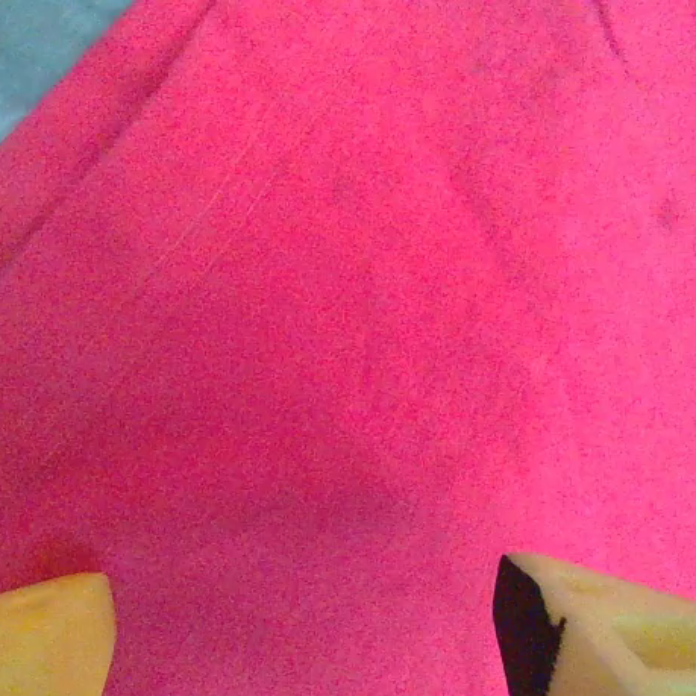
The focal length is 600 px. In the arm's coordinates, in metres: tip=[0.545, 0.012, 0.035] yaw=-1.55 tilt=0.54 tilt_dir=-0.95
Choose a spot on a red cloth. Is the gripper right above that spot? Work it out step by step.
Red cloth: at (334, 304)
Going straight down, the gripper lands at: (264, 545)
Error right in the picture ≈ 0.014 m
Error up in the picture ≈ 0.043 m
Picture right, in the arm's axes = (cos(yaw), sin(yaw)) = (cos(-1.55), sin(-1.55)) = (0.021, -1.000)
Picture up, in the arm's axes = (-sin(yaw), cos(yaw)) = (1.000, 0.021)
Move = error right × picture right + error up × picture up = 0.014 × (0.021, -1.000) + 0.043 × (1.000, 0.021) = (0.043, -0.013) m
New position = tip + move = (0.545, 0.012) + (0.043, -0.013) = (0.588, -0.001) m
Distance to move = √(0.043² + (-0.013)²) = 0.045 m
Lined up (within 0.02 m)? 0.045 ≥ 0.02, so no
